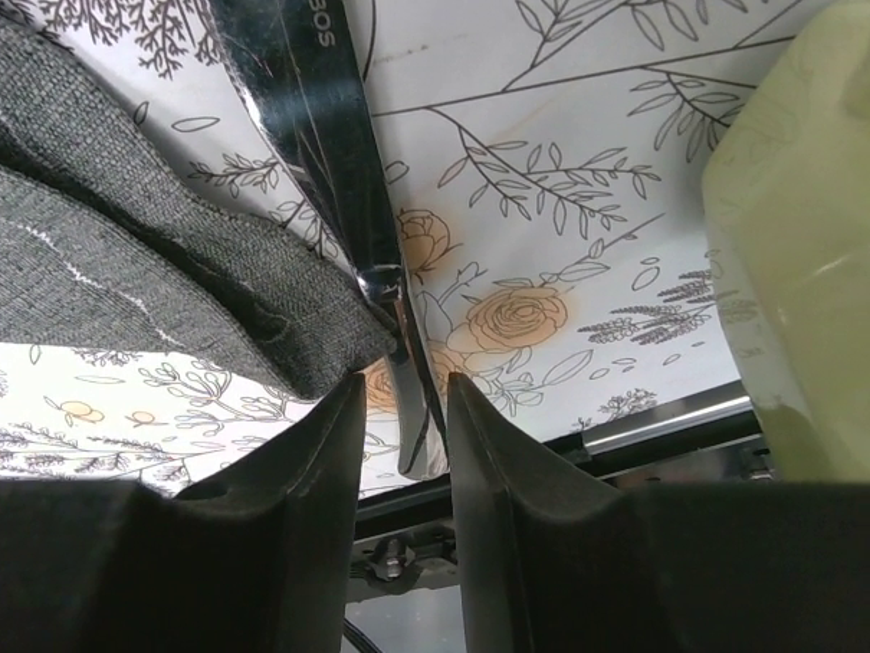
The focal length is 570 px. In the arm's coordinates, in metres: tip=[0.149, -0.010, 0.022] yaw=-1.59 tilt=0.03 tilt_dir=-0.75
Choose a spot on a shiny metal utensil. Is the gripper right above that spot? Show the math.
Shiny metal utensil: pixel (281, 28)
Going straight down, the gripper lands at: (404, 353)
Offset right in the picture ≈ -0.019 m
Offset up in the picture ≈ 0.087 m
Picture right, in the arm's axes = (cos(yaw), sin(yaw)) = (cos(-1.59), sin(-1.59)) = (-0.019, -1.000)
Picture up, in the arm's axes = (-sin(yaw), cos(yaw)) = (1.000, -0.019)
Move = offset right × picture right + offset up × picture up = -0.019 × (-0.019, -1.000) + 0.087 × (1.000, -0.019) = (0.087, 0.017) m
Goal = tip + move = (0.149, -0.010) + (0.087, 0.017) = (0.236, 0.007) m
Length of the move = √(0.087² + 0.017²) = 0.089 m
Lined up (within 0.02 m)? 0.089 ≥ 0.02, so no
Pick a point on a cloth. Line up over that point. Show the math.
Cloth: pixel (28, 110)
Going straight down, the gripper lands at: (404, 353)
Offset right in the picture ≈ -0.066 m
Offset up in the picture ≈ 0.074 m
Picture right, in the arm's axes = (cos(yaw), sin(yaw)) = (cos(-1.59), sin(-1.59)) = (-0.019, -1.000)
Picture up, in the arm's axes = (-sin(yaw), cos(yaw)) = (1.000, -0.019)
Move = offset right × picture right + offset up × picture up = -0.066 × (-0.019, -1.000) + 0.074 × (1.000, -0.019) = (0.075, 0.065) m
Goal = tip + move = (0.149, -0.010) + (0.075, 0.065) = (0.224, 0.055) m
Length of the move = √(0.075² + 0.065²) = 0.099 m
Lined up before moving (within 0.02 m)? 0.099 ≥ 0.02, so no
